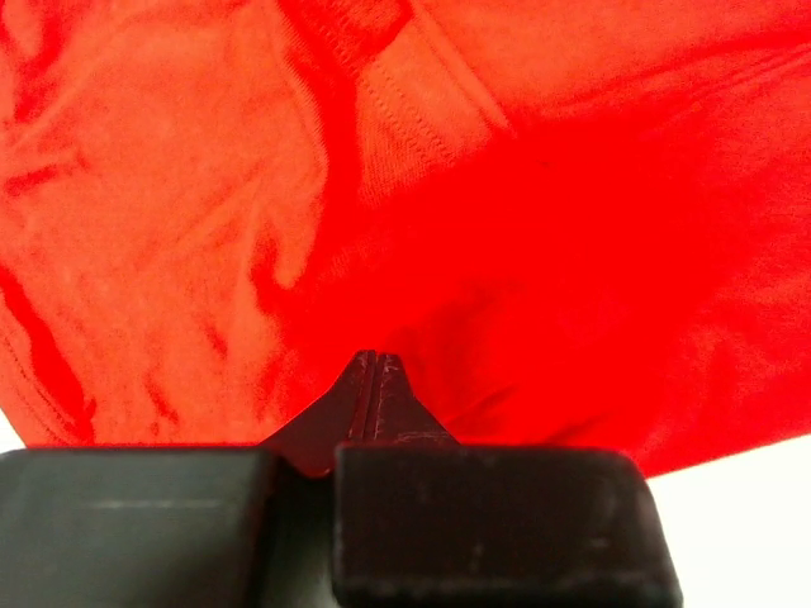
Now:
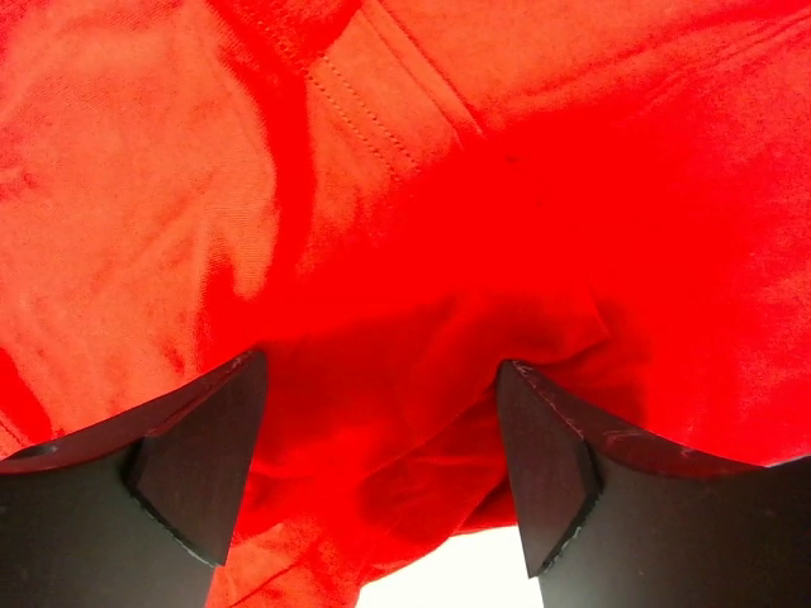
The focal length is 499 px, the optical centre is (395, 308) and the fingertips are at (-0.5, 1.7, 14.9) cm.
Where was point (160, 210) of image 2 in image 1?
[207, 195]
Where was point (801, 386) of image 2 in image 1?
[791, 378]
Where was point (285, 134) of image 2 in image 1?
[337, 131]
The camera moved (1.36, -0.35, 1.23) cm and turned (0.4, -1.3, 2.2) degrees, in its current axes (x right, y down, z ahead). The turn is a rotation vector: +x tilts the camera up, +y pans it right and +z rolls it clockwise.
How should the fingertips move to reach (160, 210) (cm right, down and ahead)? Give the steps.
In image 1: (207, 195)
Lens distortion: small
Without the rotation = (207, 195) rotated by (-0.4, 1.3, -2.2) degrees = (216, 207)
Shift in x = 216 - 160 = 56 px
Pixels from centre = 216 - 395 = -179 px
Depth = (focal length * move right - pixels from centre * move ahead) / shift = (499 * 1.36 - (-179) * 1.23) / 56 = (678.64 - (-220.17)) / 56 = 898.81 / 56 = 16.1 cm
Right of the camera = (x - centre x) * depth / focal length = (160 - 395) * 16.1 / 499 = -7.6 cm
Down from the camera = (y - centre y) * depth / focal length = (210 - 308) * 16.1 / 499 = -3.2 cm
Offset = (right, down, depth) - fingertips = (-7.6, -3.2, 16.1) - (-0.5, 1.7, 14.9) = (-7.1, -4.9, 1.2) cm
Would closing now pinch that exact spot? no
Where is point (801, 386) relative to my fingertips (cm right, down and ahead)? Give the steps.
In image 1: (791, 378)
Lens distortion: small
Without the rotation = (791, 378) rotated by (-0.4, 1.3, -2.2) degrees = (813, 367)
Shift in y = 367 - 386 = -19 px
Pixels from centre = 367 - 308 = 59 px
Depth = (focal length * move down - pixels from centre * move ahead) / shift = (499 * (-0.35) - 59 * 1.23) / (-19) = (-174.65 - 72.57) / (-19) = -247.22 / (-19) = 13.0 cm
Right of the camera = (x - centre x) * depth / focal length = (801 - 395) * 13.0 / 499 = 10.6 cm
Down from the camera = (y - centre y) * depth / focal length = (386 - 308) * 13.0 / 499 = 2.0 cm
Offset = (right, down, depth) - fingertips = (10.6, 2.0, 13.0) - (-0.5, 1.7, 14.9) = (11.1, 0.3, -1.9) cm
Would closing now pinch that exact spot? no
